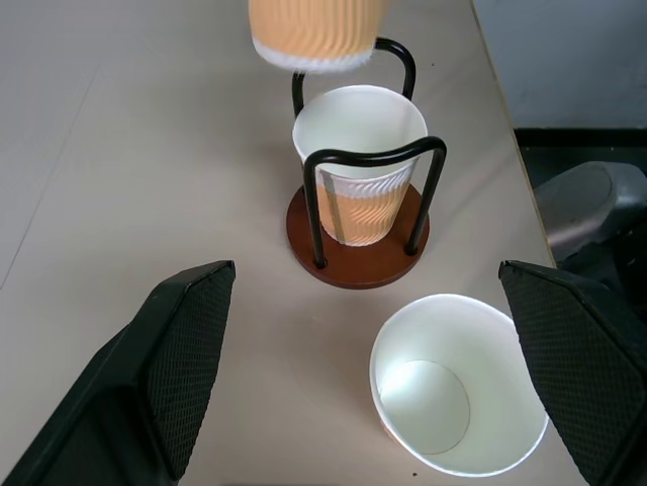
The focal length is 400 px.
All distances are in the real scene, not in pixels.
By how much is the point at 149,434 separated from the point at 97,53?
1.578 feet

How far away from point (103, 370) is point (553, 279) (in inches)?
3.34

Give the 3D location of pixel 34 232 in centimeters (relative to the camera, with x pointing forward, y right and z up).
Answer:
(32.2, -23.7, 1.0)

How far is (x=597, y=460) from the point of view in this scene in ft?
0.221

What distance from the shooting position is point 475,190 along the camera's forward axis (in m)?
0.321

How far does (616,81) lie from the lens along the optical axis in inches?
36.56

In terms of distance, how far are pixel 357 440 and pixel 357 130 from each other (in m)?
0.195

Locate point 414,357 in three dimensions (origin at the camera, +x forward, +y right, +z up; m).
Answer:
(0.253, 0.058, -0.072)

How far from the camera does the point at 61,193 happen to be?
1.113 feet

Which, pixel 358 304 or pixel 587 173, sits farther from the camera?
pixel 587 173

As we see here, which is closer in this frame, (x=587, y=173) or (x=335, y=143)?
(x=335, y=143)

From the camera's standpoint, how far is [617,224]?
41.9cm

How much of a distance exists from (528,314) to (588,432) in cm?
2.7

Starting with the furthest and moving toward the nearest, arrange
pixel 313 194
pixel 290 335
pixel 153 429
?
pixel 290 335
pixel 313 194
pixel 153 429

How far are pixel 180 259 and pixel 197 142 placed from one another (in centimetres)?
11.5

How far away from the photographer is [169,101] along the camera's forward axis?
382mm

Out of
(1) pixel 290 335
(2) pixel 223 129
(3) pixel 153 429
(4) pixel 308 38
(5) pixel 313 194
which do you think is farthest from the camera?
(2) pixel 223 129

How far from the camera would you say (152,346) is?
0.063 metres

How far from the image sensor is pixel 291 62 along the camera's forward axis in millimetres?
175

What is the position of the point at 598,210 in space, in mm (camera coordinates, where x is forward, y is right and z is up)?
(424, 296, 37)

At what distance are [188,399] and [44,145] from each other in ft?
1.288

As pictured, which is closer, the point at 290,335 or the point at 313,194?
the point at 313,194

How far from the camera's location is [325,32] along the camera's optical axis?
6.37 inches
